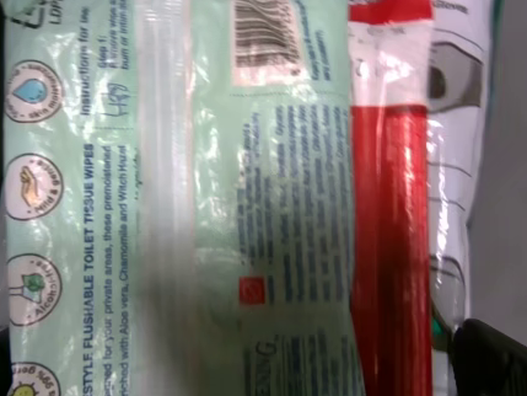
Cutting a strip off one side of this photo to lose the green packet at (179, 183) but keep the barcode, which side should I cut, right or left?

left

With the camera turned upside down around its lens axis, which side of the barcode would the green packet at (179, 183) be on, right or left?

right

